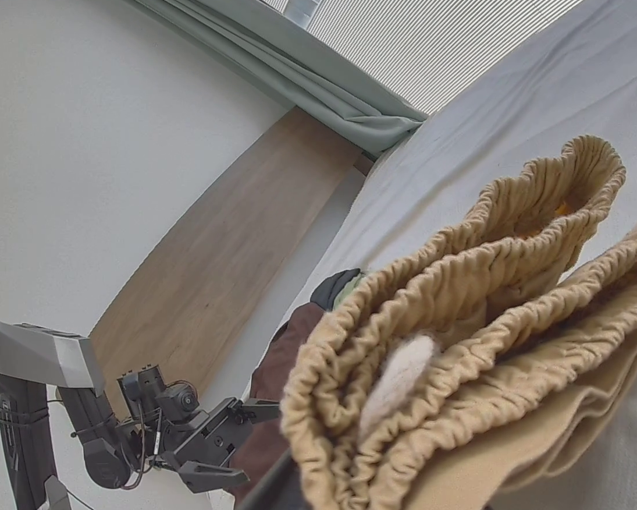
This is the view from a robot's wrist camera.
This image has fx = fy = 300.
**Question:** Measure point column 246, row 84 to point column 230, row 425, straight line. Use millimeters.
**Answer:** about 1443 mm

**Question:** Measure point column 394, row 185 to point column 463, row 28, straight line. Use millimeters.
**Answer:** about 659 mm

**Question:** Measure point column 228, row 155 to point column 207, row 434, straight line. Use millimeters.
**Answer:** about 1097 mm

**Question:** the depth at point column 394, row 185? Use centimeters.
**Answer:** about 85.2 cm

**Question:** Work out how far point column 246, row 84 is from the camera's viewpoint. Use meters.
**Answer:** about 1.322 m

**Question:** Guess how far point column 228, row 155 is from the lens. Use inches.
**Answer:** about 46.3 in

